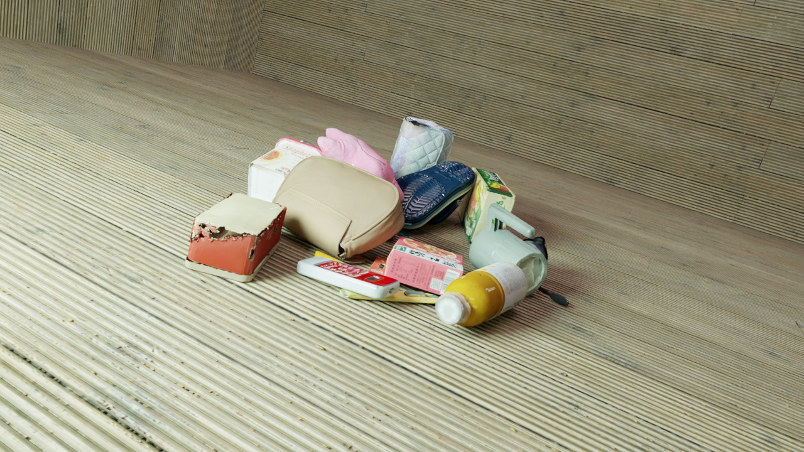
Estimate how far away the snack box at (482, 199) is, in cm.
121.4
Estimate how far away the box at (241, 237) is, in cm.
75.9
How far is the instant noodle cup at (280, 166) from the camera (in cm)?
103.2
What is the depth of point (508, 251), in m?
0.875
